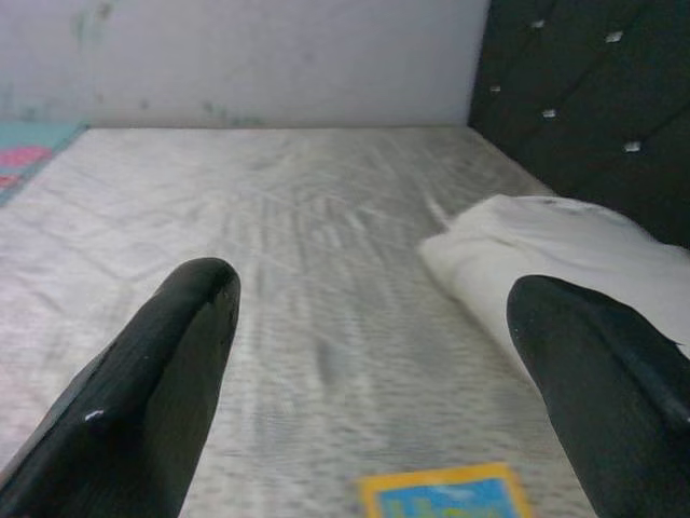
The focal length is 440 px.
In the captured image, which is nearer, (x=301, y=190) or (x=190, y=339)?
(x=190, y=339)

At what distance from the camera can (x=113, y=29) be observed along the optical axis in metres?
1.165

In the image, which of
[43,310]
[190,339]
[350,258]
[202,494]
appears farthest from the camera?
[350,258]

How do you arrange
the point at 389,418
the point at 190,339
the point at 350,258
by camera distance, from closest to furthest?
the point at 190,339 → the point at 389,418 → the point at 350,258

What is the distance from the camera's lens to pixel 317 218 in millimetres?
891

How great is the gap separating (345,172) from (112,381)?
1052 millimetres

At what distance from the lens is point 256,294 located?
2.234 feet

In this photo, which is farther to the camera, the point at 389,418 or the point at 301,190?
the point at 301,190

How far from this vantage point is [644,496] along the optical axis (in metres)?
0.062

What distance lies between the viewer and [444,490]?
17.12 inches

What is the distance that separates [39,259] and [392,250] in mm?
607

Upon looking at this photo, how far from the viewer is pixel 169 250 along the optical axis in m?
0.770

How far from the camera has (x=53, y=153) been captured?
3.554ft

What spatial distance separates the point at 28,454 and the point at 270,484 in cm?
43.6

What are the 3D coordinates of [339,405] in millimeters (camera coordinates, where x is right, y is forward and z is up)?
(-13, 520, -173)

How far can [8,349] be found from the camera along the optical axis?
22.41 inches

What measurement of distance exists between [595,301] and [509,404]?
508 mm

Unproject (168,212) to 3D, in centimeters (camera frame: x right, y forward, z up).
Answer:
(-36.5, 88.2, 9.5)

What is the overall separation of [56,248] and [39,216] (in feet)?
0.468

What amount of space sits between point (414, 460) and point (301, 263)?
15.25 inches

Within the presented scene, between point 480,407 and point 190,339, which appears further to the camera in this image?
point 480,407

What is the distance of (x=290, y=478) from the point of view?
0.444 m

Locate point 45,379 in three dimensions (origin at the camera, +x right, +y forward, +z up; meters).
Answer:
(-0.371, 0.532, -0.147)
